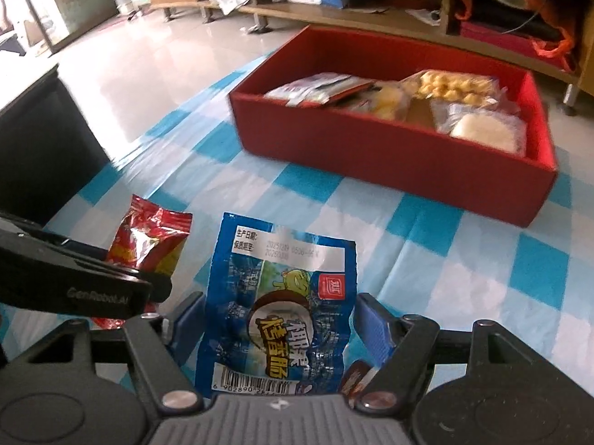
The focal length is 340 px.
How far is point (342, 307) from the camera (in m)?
0.135
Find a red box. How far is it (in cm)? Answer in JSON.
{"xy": [408, 157], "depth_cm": 24.9}
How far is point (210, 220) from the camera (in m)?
0.295
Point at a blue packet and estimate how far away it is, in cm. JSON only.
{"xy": [281, 289], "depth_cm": 13.3}
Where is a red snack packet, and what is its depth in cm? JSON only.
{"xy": [152, 233], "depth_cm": 20.8}
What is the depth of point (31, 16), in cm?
171.3
